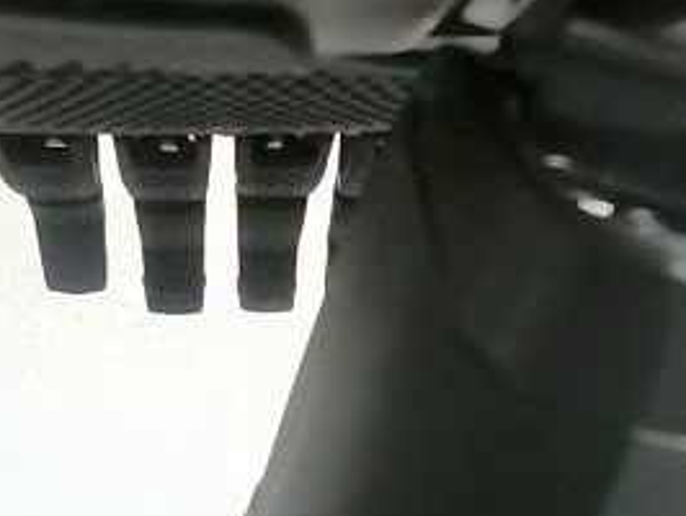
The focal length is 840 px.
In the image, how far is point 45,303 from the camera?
0.702 meters

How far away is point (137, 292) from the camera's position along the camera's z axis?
0.736 metres

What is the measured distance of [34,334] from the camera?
0.680 metres

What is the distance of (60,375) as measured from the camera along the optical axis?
661mm

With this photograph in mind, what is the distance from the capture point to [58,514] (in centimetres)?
58.8

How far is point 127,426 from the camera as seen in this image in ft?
2.130

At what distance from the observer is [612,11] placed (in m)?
0.050
